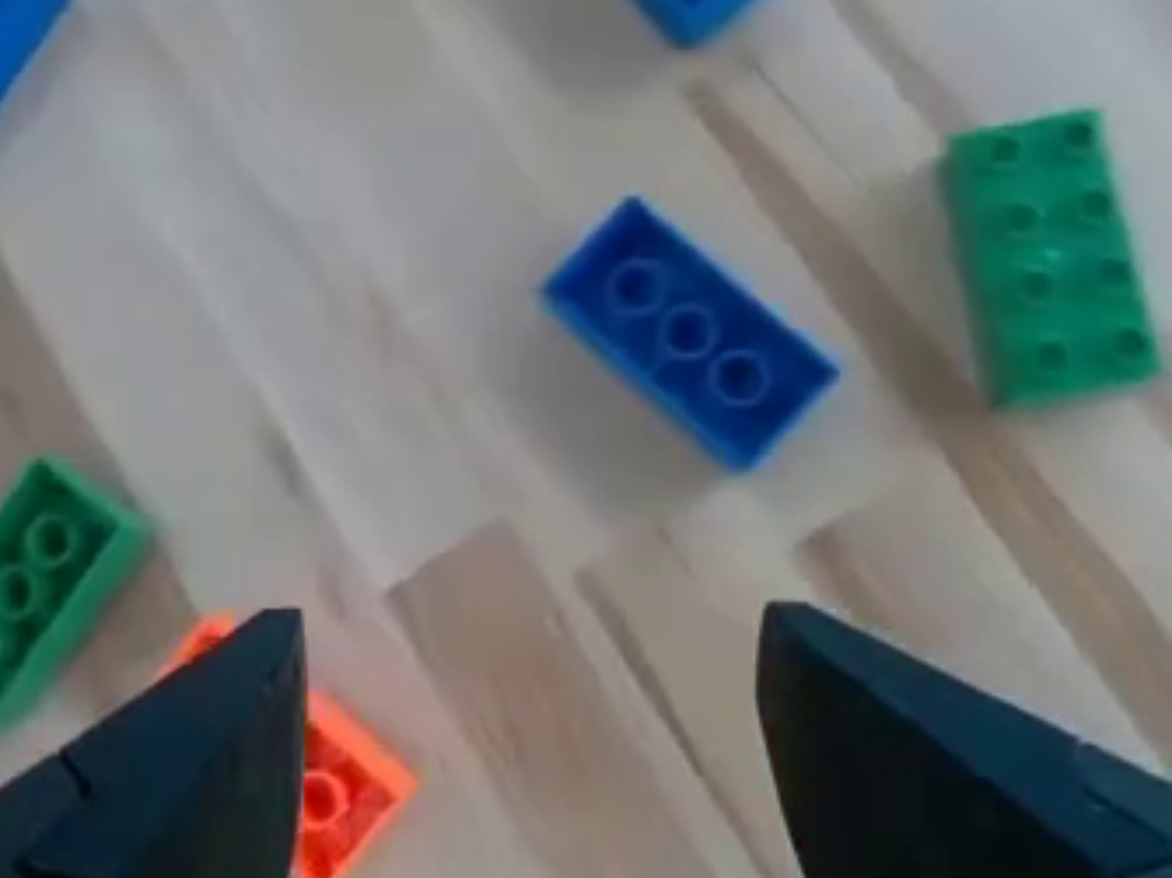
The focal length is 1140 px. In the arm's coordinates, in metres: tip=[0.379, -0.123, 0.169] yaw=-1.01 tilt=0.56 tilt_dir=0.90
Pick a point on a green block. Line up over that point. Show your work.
Green block: at (1040, 239)
Where the gripper would land: (624, 649)
Offset right in the image ≈ 0.095 m
Offset up in the image ≈ 0.091 m
Image right, in the arm's axes = (cos(yaw), sin(yaw)) = (cos(-1.01), sin(-1.01)) = (0.532, -0.847)
Image up, in the arm's axes = (-sin(yaw), cos(yaw)) = (0.847, 0.532)
Move = offset right · image right + offset up · image up = 0.095 · (0.532, -0.847) + 0.091 · (0.847, 0.532) = (0.128, -0.032) m
Target = tip + move = (0.379, -0.123) + (0.128, -0.032) = (0.507, -0.155) m
Distance to move = √(0.128² + (-0.032)²) = 0.132 m
Lined up before the move (within 0.02 m)? 0.132 ≥ 0.02, so no
